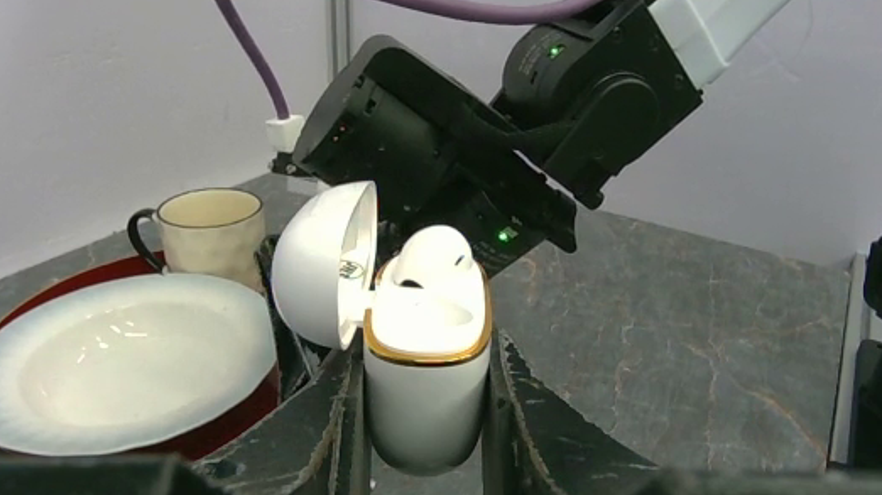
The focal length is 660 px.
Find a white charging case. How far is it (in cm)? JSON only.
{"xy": [428, 330], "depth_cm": 11.3}
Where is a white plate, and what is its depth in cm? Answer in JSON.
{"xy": [117, 367], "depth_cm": 48.6}
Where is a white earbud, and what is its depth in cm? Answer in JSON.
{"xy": [436, 254], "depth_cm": 13.3}
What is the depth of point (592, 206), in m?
0.292
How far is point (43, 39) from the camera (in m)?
0.638
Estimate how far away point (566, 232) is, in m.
0.310
